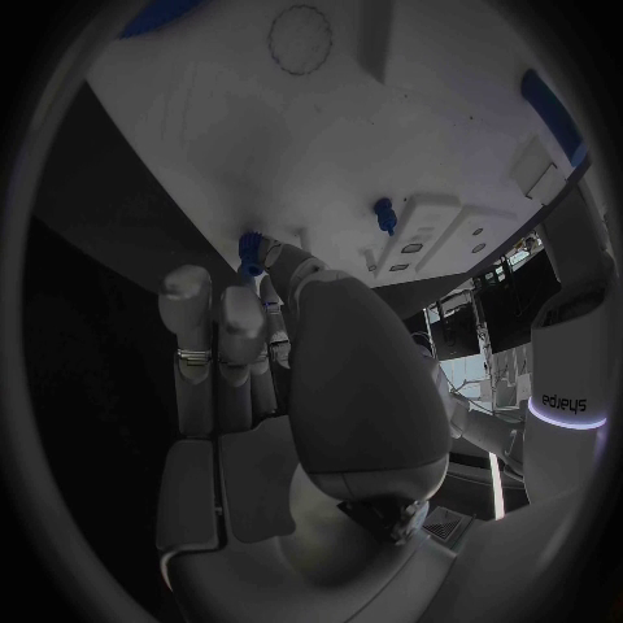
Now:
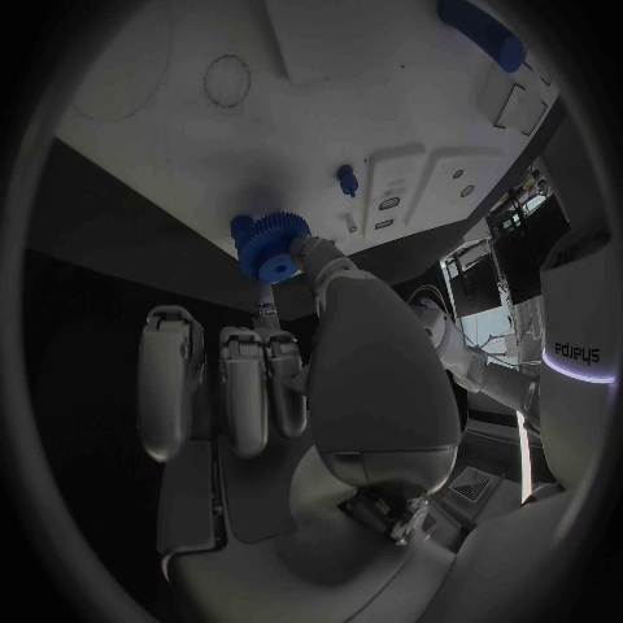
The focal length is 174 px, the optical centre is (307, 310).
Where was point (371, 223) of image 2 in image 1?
[388, 265]
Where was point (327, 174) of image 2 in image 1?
[365, 203]
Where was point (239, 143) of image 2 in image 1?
[285, 126]
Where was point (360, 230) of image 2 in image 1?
[376, 269]
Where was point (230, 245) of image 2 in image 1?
[232, 251]
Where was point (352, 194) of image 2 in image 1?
[390, 231]
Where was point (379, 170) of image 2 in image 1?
[417, 214]
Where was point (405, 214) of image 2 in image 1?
[419, 261]
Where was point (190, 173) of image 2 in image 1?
[209, 143]
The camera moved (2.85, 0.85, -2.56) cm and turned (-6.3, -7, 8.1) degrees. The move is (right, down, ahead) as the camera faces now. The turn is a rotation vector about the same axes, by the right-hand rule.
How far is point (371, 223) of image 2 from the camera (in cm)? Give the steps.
In image 1: (388, 265)
Lens distortion: too large to triangulate
Depth by eye ≈ 19.2 cm
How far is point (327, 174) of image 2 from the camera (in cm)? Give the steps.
In image 1: (365, 203)
Lens distortion: too large to triangulate
Depth by eye ≈ 12.6 cm
